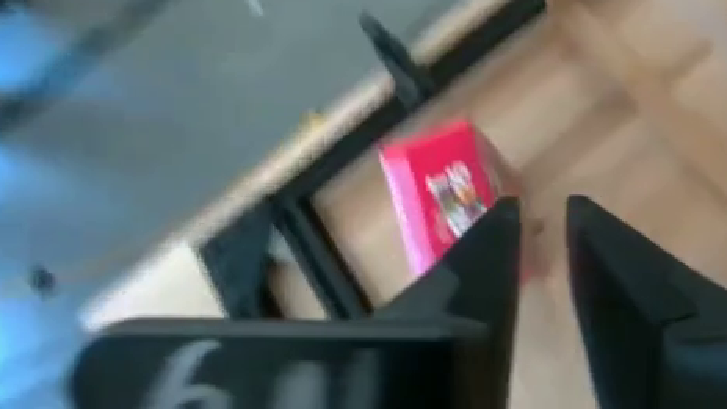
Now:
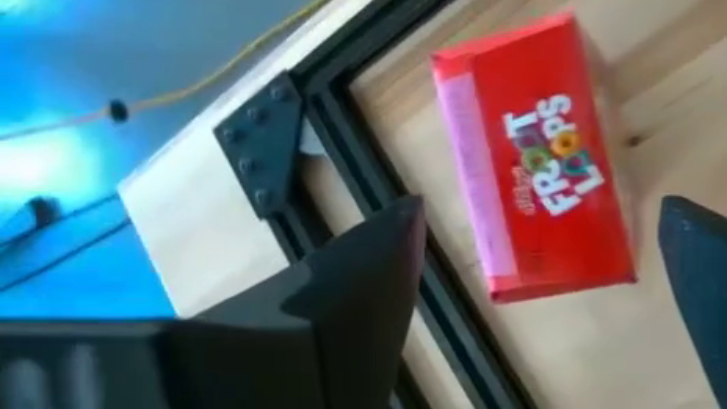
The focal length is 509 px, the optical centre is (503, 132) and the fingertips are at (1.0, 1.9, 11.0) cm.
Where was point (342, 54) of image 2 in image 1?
[306, 177]
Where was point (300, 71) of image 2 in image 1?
[272, 193]
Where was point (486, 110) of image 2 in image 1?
[417, 179]
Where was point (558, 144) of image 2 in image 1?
[462, 196]
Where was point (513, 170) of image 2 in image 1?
[434, 212]
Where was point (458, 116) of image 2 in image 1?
[399, 184]
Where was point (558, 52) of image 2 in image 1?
[462, 143]
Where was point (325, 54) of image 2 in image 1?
[293, 178]
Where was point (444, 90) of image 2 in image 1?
[390, 171]
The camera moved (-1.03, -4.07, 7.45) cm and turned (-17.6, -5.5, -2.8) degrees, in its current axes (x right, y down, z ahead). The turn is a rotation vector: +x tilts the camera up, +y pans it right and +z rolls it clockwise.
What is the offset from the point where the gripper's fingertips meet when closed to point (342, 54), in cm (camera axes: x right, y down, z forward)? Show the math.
In image 1: (306, 177)
Lens distortion: small
Without the rotation = (306, 177) rotated by (17.6, 5.5, 2.8) degrees = (359, 11)
Parallax in y = 11 - 54 = -43 px
Pixels from centre = 11 - 132 = -121 px
Depth = (focal length × move down - pixels from centre × move ahead) / parallax = (509 × (-4.07) - (-121) × 7.45) / (-43) = (-2071.63 - (-901.45)) / (-43) = -1170.18 / (-43) = 27.2 cm
Right of the camera = (x - centre x) × depth / focal length = (342 - 503) × 27.2 / 509 = -8.6 cm
Down from the camera = (y - centre y) × depth / focal length = (54 - 132) × 27.2 / 509 = -4.2 cm
Offset = (right, down, depth) - fingertips = (-8.6, -4.2, 27.2) - (1.0, 1.9, 11.0) = (-9.6, -6.1, 16.2) cm
Between the fingers? no
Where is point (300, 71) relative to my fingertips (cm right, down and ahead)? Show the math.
In image 1: (272, 193)
Lens distortion: small
Without the rotation = (272, 193) rotated by (17.6, 5.5, 2.8) degrees = (327, 26)
Parallax in y = 26 - 71 = -45 px
Pixels from centre = 26 - 132 = -106 px
Depth = (focal length × move down - pixels from centre × move ahead) / parallax = (509 × (-4.07) - (-106) × 7.45) / (-45) = (-2071.63 - (-789.7)) / (-45) = -1281.93 / (-45) = 28.5 cm
Right of the camera = (x - centre x) × depth / focal length = (300 - 503) × 28.5 / 509 = -11.4 cm
Down from the camera = (y - centre y) × depth / focal length = (71 - 132) × 28.5 / 509 = -3.4 cm
Offset = (right, down, depth) - fingertips = (-11.4, -3.4, 28.5) - (1.0, 1.9, 11.0) = (-12.4, -5.3, 17.5) cm
Between the fingers? no
